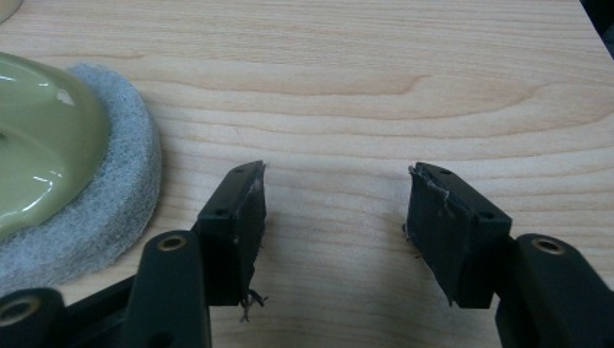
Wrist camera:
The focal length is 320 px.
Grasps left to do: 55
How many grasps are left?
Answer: 55 grasps
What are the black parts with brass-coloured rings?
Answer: They are the fingers of a gripper.
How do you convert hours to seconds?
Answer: Multiply the number of hours by 3,600.
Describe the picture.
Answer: An empty black gripper is over a light wood-grain surface, with a glossy green object on a fuzzy grey pad at the left.
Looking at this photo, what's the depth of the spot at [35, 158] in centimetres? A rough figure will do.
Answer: 9 centimeters
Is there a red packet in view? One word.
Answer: No
